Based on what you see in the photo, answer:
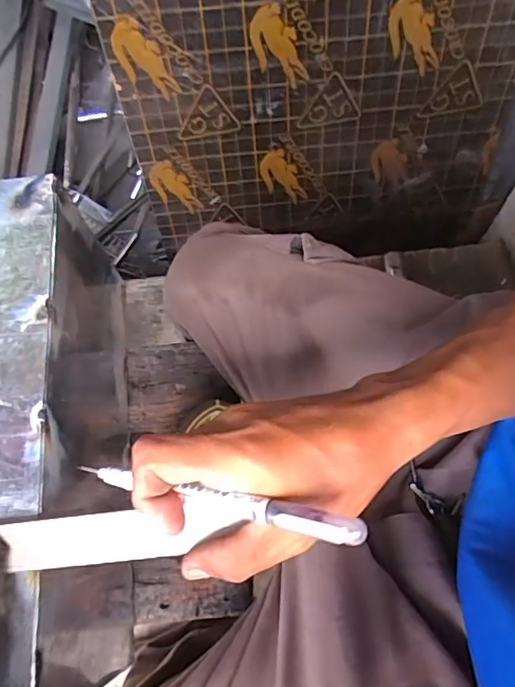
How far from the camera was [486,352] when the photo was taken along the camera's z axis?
303 millimetres

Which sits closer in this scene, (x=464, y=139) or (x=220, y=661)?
(x=220, y=661)

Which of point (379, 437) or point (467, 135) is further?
point (467, 135)

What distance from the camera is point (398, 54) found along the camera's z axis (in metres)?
0.681

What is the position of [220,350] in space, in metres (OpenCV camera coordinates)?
(-0.033, 0.006, 0.464)

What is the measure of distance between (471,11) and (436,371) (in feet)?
1.893

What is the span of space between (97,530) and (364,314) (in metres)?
0.275

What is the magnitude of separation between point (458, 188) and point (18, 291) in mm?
755

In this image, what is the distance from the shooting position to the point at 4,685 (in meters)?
0.266

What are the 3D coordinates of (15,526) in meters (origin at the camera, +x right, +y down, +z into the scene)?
(-0.133, 0.101, 0.286)

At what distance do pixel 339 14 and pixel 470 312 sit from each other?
0.433m

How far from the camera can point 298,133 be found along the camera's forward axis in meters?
0.763

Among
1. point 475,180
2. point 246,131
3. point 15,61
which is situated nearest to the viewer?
point 246,131

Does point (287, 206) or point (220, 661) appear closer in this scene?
point (220, 661)

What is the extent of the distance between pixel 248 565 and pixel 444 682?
213 millimetres

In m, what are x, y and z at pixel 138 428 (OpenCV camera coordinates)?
(-0.113, 0.080, 0.493)

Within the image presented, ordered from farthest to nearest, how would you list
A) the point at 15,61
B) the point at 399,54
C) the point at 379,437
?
the point at 15,61 → the point at 399,54 → the point at 379,437

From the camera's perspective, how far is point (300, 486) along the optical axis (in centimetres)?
24.7

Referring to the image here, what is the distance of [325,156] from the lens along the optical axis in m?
0.799

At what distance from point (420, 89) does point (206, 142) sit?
0.309 metres

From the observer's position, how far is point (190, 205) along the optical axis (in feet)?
2.830

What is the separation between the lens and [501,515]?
36.5 centimetres

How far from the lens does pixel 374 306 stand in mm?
452
